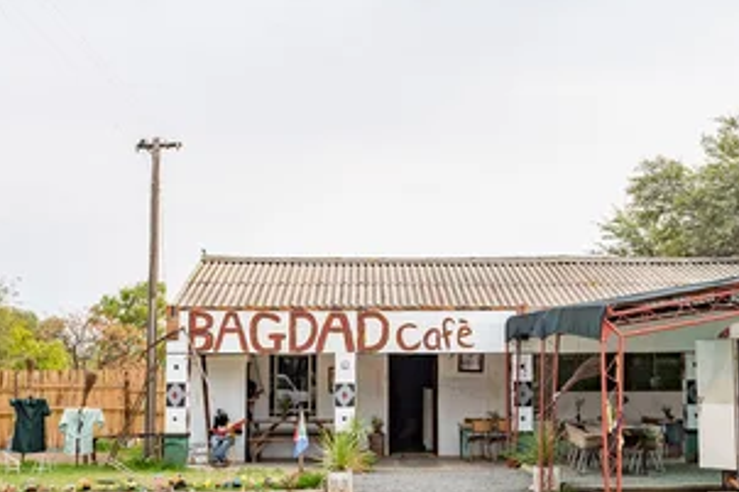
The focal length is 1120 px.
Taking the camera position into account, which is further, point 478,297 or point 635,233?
point 635,233

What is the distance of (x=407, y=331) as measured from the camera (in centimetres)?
2202

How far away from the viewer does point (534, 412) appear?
72.7ft

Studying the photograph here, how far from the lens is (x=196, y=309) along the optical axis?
71.0 feet

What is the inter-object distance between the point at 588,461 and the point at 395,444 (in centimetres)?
540

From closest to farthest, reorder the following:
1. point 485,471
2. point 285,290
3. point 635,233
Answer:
point 485,471 → point 285,290 → point 635,233

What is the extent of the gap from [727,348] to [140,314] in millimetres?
32833

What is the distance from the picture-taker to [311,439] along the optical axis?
2256 centimetres

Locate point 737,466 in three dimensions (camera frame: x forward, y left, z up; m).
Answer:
(14.33, -4.76, -2.85)

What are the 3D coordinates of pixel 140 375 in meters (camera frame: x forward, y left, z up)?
(26.09, 5.21, -2.96)

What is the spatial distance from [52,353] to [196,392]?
75.6 feet

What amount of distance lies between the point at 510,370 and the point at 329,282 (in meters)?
4.59

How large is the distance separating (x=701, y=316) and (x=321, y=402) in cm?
1041

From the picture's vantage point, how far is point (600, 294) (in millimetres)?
23575

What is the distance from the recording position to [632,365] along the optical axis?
22593mm

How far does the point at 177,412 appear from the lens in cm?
2147

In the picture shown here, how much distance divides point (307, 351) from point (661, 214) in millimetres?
19721

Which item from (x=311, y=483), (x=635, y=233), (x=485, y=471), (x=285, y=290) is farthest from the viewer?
(x=635, y=233)

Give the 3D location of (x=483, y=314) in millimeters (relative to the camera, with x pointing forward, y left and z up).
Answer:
(22083, -2250, -1352)

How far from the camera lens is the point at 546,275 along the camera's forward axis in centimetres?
2543

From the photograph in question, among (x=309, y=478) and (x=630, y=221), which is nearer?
(x=309, y=478)

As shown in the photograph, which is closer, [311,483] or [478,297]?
[311,483]

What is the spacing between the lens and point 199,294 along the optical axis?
2303 cm
